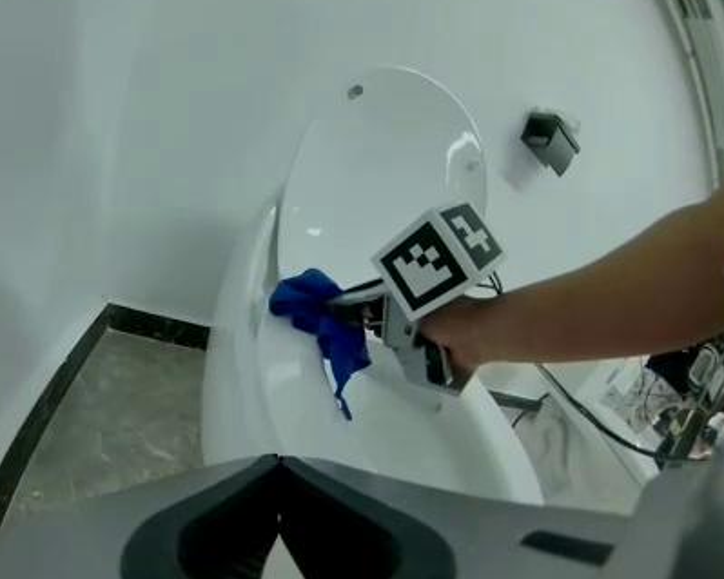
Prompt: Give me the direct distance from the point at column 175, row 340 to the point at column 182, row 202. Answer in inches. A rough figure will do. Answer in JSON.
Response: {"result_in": 16}

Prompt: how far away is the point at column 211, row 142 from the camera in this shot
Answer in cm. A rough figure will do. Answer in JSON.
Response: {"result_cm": 54}

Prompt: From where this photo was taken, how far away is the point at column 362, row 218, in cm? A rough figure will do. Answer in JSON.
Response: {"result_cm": 44}

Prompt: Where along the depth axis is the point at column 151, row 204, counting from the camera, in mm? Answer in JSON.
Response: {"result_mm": 535}

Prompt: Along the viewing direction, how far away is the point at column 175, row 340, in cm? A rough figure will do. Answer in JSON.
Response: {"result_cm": 68}

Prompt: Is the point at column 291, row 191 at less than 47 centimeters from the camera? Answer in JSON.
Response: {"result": true}

